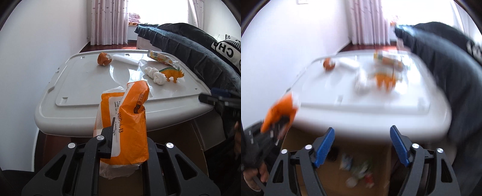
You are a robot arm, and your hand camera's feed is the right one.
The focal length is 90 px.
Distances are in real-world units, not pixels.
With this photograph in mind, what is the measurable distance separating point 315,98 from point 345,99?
0.346 ft

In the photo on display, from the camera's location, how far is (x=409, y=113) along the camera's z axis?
199 mm

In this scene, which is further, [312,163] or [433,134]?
[433,134]

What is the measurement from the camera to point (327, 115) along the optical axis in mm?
222

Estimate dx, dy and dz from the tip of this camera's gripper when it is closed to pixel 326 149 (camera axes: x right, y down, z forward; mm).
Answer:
(-37, 8, -50)

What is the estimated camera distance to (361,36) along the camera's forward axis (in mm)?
1554

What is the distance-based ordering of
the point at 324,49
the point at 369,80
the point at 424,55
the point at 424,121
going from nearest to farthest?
the point at 424,121 → the point at 369,80 → the point at 424,55 → the point at 324,49

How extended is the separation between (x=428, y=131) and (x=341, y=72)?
349mm

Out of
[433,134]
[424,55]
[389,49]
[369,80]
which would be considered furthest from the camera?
[389,49]

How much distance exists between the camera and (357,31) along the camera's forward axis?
1.484 m

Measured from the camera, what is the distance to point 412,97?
23.0 cm

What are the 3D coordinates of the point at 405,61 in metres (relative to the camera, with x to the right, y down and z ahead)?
(0.198, -0.202, 0.368)

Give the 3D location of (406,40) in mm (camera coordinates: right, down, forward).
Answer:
(355, -522, 563)

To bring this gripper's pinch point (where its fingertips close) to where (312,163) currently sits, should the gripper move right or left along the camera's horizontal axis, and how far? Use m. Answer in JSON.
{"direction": "left", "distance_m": 0.039}

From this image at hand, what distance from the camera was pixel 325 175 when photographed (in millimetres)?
375

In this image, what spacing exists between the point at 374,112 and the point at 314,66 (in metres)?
0.426

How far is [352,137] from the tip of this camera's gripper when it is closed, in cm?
7.2

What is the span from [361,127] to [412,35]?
676mm

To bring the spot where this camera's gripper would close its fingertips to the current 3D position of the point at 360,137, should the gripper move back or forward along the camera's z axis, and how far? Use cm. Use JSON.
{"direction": "forward", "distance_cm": 5.7}

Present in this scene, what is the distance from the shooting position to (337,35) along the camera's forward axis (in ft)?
3.740

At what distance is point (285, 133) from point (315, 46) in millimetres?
998

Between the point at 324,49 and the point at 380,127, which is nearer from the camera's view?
the point at 380,127

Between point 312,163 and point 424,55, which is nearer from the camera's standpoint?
point 312,163

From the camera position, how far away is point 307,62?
0.716m

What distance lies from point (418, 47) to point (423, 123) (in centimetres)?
46.5

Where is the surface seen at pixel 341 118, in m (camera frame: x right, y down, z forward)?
(-0.050, 0.031, 0.212)

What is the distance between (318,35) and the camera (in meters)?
0.745
